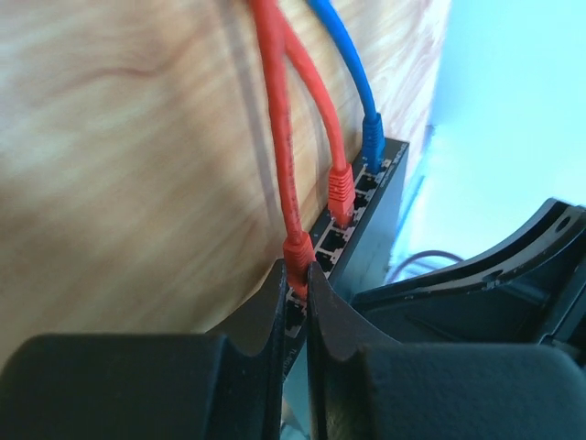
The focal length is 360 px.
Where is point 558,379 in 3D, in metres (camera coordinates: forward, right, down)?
(0.031, 0.023, 0.014)

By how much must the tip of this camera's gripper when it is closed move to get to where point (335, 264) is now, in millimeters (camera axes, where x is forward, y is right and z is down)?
(19, 18, -1)

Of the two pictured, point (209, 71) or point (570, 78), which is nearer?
point (209, 71)

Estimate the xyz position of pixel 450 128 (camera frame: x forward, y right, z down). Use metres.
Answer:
(0.496, 0.210, -0.131)

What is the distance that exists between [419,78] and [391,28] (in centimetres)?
12.2

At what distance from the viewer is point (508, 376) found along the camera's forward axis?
32mm

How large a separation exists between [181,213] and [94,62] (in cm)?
4.1

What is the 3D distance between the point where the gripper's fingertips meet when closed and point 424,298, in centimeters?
6.4

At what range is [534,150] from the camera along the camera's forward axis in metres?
0.47

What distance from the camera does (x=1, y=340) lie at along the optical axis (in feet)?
0.20

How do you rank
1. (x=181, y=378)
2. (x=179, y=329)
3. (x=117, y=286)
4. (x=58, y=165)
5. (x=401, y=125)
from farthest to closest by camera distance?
(x=401, y=125)
(x=179, y=329)
(x=117, y=286)
(x=58, y=165)
(x=181, y=378)

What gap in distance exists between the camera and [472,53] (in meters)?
0.41

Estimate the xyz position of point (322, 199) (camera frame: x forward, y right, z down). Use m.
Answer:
(0.184, 0.012, -0.012)

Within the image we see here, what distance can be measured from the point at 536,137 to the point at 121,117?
524mm

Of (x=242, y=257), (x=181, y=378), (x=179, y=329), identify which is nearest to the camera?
(x=181, y=378)

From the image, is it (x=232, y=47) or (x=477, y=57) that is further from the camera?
(x=477, y=57)

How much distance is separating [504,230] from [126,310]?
643 mm

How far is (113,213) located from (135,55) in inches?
1.26

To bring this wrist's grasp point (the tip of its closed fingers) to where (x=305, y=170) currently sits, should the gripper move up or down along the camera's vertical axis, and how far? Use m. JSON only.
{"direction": "up", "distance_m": 0.043}

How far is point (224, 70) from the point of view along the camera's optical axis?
0.302 feet

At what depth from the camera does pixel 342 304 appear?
3.94 inches

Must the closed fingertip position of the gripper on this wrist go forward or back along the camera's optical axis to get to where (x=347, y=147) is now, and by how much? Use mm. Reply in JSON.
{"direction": "forward", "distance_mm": 44}

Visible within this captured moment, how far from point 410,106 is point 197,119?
0.27m

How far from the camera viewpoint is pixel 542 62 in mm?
390

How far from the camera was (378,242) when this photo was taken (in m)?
0.22

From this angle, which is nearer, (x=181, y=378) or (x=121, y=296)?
(x=181, y=378)

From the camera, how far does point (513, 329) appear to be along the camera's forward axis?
150mm
